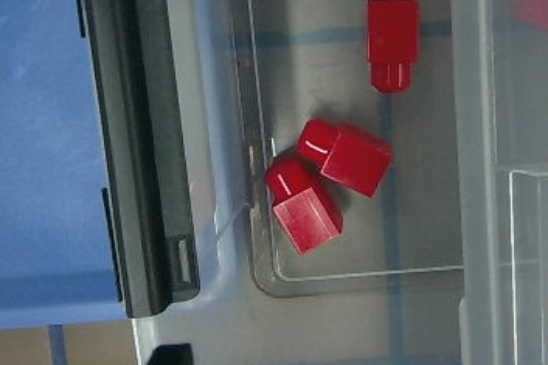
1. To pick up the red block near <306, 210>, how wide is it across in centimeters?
3.5
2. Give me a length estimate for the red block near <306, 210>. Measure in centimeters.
5.8
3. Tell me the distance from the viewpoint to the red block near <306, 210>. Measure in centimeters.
44.7
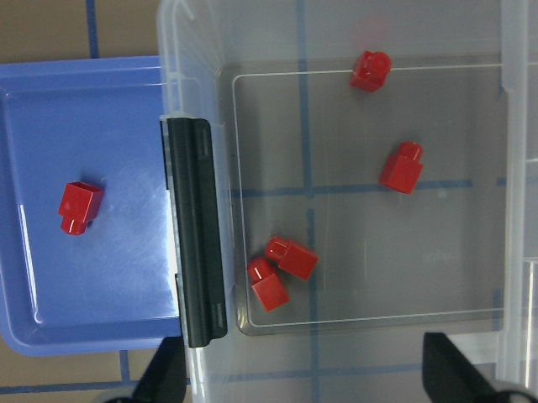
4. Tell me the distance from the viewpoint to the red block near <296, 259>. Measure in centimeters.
43.4
